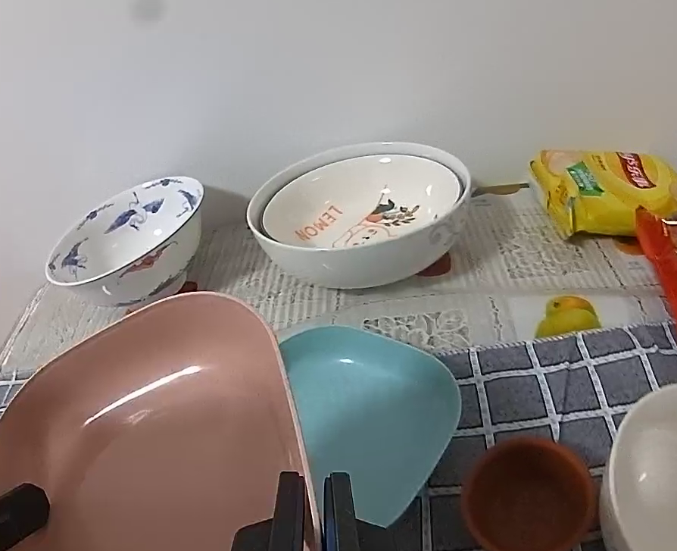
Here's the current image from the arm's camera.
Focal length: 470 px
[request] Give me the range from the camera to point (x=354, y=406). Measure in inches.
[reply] Depth: 11.7 in.
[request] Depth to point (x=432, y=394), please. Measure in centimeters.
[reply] Somewhere near 27.7 cm.
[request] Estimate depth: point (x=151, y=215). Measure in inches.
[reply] Roughly 19.9 in.
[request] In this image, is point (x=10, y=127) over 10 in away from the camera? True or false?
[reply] true
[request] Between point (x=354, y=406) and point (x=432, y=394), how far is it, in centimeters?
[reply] Roughly 5.3 cm in a straight line.
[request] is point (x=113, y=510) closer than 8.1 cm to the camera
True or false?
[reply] false
